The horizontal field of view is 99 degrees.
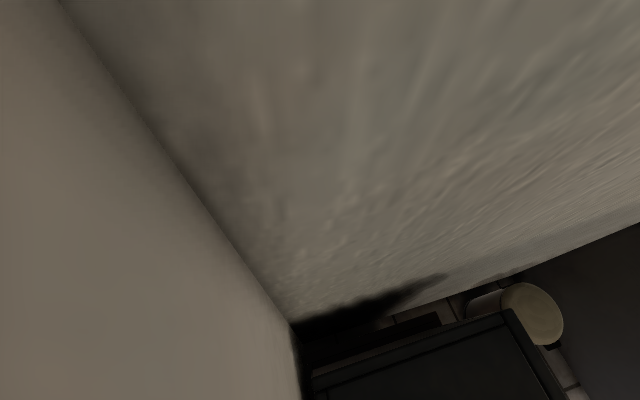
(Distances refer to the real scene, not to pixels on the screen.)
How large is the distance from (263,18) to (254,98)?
24 millimetres

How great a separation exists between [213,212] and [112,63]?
0.258 ft

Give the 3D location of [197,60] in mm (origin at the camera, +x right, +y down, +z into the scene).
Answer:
(-32, -37, 72)

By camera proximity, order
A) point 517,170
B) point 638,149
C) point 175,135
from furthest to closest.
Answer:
point 638,149, point 517,170, point 175,135

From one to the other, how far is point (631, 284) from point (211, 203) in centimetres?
157.3

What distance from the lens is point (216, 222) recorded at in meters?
0.143

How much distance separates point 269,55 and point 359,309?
2.463 ft

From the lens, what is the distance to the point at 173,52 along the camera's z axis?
68 mm

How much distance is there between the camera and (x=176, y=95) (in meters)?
0.078

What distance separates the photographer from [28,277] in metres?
0.034

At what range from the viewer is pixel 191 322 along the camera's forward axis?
0.266ft

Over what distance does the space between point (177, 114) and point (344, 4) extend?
0.057 metres

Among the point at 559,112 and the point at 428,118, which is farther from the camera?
the point at 559,112

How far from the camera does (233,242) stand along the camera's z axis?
0.556ft

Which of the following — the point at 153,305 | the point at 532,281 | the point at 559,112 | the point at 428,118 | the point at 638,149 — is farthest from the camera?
the point at 532,281

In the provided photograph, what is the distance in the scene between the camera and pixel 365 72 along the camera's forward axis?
0.090 meters

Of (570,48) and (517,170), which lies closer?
(570,48)

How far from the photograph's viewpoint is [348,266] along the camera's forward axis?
304 millimetres

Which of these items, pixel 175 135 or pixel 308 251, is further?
pixel 308 251

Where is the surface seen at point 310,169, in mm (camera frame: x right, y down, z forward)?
(-4, -14, 128)

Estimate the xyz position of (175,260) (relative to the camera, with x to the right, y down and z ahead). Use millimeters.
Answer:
(-43, 18, 80)

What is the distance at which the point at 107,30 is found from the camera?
6.1cm

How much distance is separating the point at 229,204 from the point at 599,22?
0.546ft
